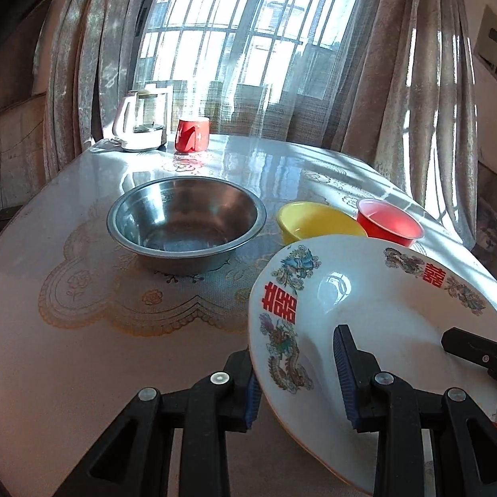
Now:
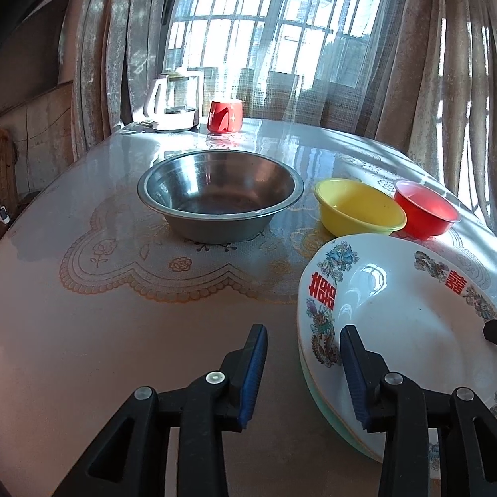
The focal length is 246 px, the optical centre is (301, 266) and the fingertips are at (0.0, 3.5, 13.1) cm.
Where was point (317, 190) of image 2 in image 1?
[280, 216]
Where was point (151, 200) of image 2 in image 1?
[119, 236]
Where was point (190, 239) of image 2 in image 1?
[160, 271]
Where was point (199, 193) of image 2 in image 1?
[165, 221]
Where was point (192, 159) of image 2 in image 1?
[158, 187]
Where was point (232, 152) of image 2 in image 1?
[197, 178]
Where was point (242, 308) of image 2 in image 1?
[212, 339]
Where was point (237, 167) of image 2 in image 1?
[202, 193]
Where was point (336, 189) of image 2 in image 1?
[298, 214]
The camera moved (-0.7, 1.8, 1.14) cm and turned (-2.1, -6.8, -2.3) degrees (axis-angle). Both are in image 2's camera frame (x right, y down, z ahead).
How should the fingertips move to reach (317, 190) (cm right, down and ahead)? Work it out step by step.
Same point in image 1: (280, 216)
Lens distortion: too large to triangulate
Estimated depth ~ 27.2 cm
Right of the camera ~ 1.8 cm
Down from the camera ~ -8.8 cm
Offset = (right, down, depth) - fingertips = (1.8, -8.8, 27.2) - (0.0, 3.5, 13.1) = (1.8, -12.3, 14.1) cm
Between the fingers? no
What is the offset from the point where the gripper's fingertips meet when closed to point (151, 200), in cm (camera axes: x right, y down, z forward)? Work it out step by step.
Same point in image 1: (119, 236)
Lens distortion: too large to triangulate
Estimated depth ~ 17.8 cm
Right of the camera ~ -13.0 cm
Down from the camera ~ -5.7 cm
Offset = (right, down, depth) - fingertips = (-13.0, -5.7, 17.8) - (0.0, 3.5, 13.1) = (-13.0, -9.2, 4.7) cm
Between the fingers? no
